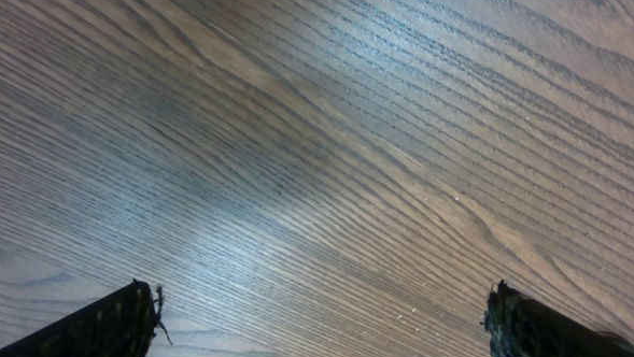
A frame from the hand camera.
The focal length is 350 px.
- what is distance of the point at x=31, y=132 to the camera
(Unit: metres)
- about 0.172 metres
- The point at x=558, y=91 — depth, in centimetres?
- about 18.4 centimetres
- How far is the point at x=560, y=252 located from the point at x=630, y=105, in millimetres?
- about 100 millimetres
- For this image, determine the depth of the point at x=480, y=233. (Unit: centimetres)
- about 21.8 centimetres
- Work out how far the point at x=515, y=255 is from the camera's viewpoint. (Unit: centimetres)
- about 22.8 centimetres
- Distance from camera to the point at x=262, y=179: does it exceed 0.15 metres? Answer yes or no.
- yes
